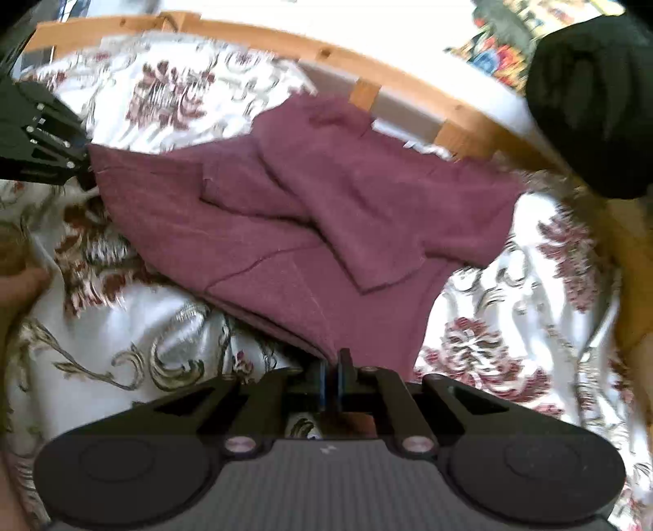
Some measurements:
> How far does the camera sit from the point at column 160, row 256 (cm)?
roughly 18.5 centimetres
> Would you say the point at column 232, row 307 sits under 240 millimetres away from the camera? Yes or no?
yes
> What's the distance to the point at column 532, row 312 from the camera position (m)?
roughly 0.278 metres
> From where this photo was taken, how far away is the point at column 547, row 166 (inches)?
roughly 18.4 inches
